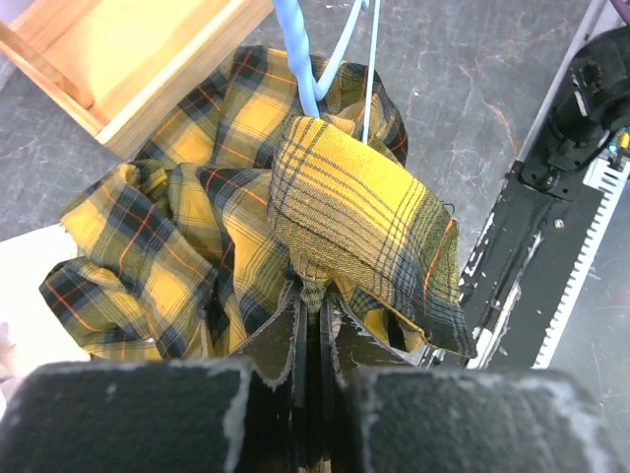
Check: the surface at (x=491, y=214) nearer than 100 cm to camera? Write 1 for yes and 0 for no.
1
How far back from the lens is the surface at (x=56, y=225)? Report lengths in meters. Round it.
Approximately 0.50 m
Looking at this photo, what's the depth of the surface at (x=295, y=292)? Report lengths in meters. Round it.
Approximately 0.12 m
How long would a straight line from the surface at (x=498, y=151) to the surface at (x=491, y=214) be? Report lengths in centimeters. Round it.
Approximately 9 cm
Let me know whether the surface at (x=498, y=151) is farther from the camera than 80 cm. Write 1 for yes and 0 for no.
0
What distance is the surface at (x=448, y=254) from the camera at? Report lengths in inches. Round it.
Approximately 6 in
